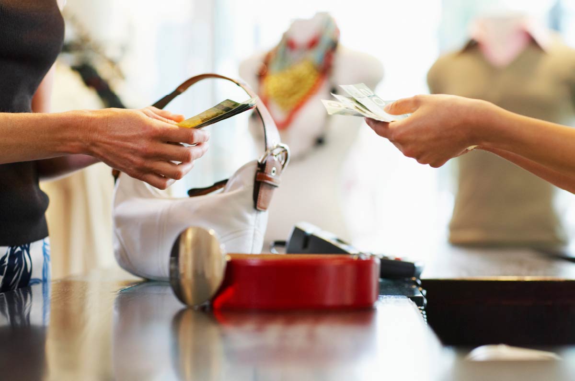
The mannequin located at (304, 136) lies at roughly 2.11 m from the camera.
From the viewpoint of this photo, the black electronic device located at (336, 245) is 1.38 m away.
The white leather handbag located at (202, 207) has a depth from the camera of 1.25 m.
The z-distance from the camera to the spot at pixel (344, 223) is 2.07 m.
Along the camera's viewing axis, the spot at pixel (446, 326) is 1.43 m out.
